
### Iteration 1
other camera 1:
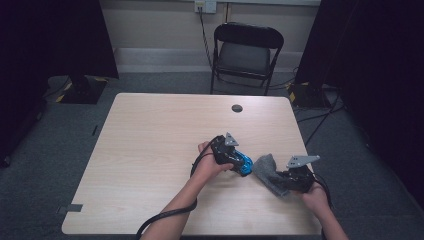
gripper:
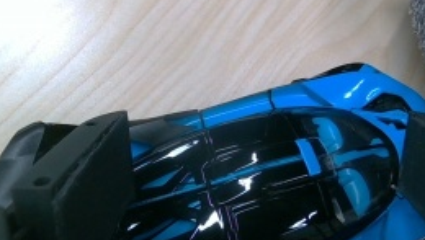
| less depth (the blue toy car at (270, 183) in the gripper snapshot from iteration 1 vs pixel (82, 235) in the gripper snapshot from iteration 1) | Pixel (82, 235) in the gripper snapshot from iteration 1 |

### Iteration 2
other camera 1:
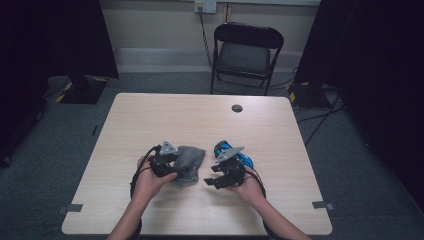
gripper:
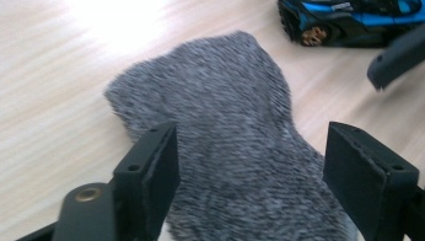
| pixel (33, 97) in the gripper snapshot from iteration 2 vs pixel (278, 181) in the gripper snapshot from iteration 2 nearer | Pixel (278, 181) in the gripper snapshot from iteration 2 |

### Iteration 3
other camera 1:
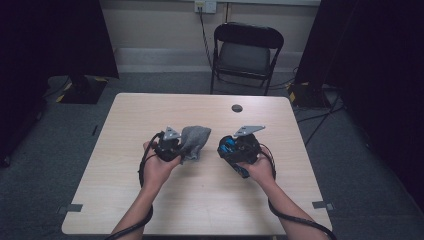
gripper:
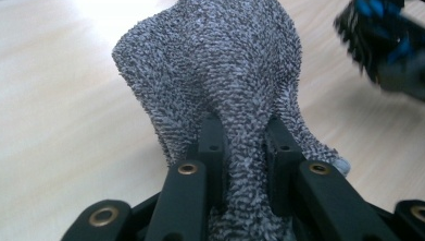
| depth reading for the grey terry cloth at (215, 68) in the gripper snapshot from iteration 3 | 92 millimetres |
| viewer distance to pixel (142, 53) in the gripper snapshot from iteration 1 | 166 millimetres |
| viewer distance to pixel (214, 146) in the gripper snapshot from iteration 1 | 97 millimetres |
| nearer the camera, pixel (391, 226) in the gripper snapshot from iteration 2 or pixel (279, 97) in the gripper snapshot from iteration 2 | Pixel (391, 226) in the gripper snapshot from iteration 2 |
